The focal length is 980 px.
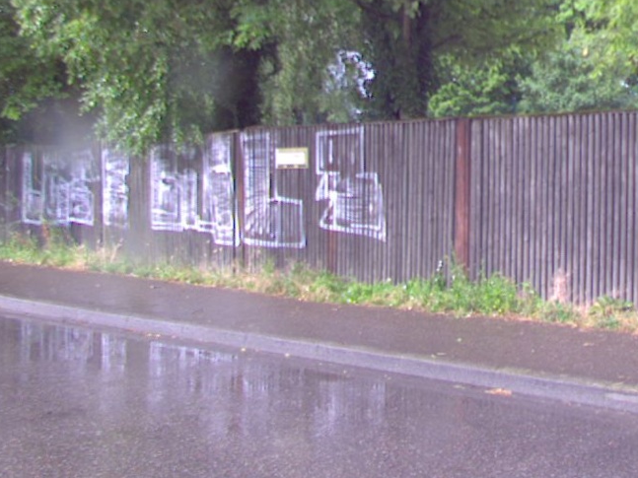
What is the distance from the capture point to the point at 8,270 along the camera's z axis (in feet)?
55.6

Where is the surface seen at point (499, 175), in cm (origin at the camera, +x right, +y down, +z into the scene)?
(193, -65, 1047)

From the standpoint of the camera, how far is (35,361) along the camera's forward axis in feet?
64.3

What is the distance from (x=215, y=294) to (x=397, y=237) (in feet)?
8.81

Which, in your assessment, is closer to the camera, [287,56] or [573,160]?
[573,160]

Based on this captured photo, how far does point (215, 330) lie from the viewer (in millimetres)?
14594

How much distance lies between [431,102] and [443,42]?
1.52 m

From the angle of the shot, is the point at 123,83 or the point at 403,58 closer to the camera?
the point at 403,58

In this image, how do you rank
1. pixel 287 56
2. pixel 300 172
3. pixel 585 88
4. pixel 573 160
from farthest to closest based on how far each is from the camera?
pixel 585 88 > pixel 287 56 > pixel 300 172 > pixel 573 160

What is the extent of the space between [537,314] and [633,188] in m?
1.57

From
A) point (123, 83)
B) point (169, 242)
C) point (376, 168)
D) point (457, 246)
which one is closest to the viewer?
point (457, 246)

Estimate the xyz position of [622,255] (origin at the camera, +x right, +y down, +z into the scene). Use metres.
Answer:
(2.96, 0.19, 9.36)

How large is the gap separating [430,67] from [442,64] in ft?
0.51

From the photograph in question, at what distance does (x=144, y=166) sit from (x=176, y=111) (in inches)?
74.8

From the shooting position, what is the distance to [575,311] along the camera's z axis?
369 inches

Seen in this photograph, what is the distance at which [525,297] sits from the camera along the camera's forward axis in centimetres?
1010

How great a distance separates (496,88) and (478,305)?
3572 centimetres

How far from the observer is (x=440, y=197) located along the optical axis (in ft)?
36.5

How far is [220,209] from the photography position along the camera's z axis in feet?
46.9

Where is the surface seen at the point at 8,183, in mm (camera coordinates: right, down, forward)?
(-5630, -1068, 20300)

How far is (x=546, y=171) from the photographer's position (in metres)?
10.0

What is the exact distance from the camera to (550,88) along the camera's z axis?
44314mm

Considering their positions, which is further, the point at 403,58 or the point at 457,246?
the point at 403,58
